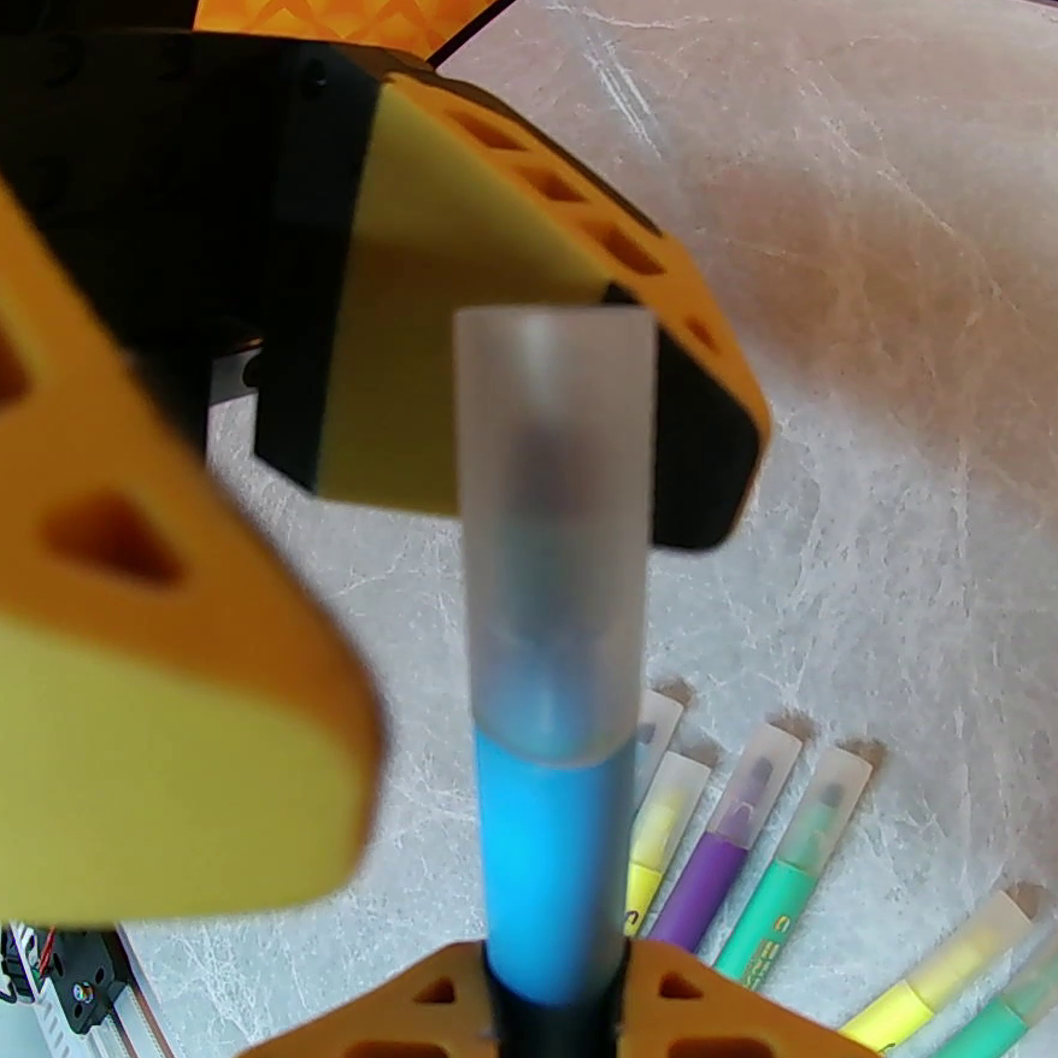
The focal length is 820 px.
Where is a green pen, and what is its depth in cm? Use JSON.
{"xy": [815, 828], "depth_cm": 20.7}
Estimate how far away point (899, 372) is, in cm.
26.1
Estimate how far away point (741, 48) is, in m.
0.389
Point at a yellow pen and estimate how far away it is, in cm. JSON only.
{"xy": [681, 777], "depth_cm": 23.4}
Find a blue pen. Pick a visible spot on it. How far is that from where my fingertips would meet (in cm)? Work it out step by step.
Where the fingertips would meet: at (556, 957), depth ≈ 9.0 cm
Blue pen: at (553, 387), depth ≈ 5.5 cm
Forward = object depth − fingertip depth = 5.5 − 9.0 = -3.5 cm
Right of the fingertips ≈ -0.1 cm
Down from the fingertips ≈ -6.0 cm
Total distance = √(forward² + right² + down²) = √((-3.5)² + (-0.1)² + (-6.0)²) = 6.9 cm
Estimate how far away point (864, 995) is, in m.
0.186
